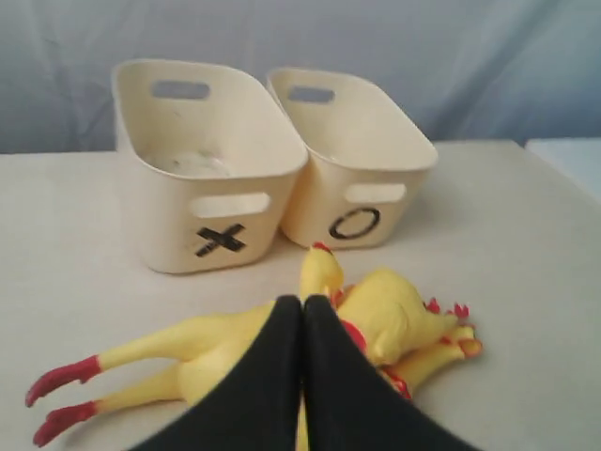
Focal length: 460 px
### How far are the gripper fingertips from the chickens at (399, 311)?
28.5 cm

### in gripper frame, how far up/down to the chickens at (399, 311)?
14.7 cm down

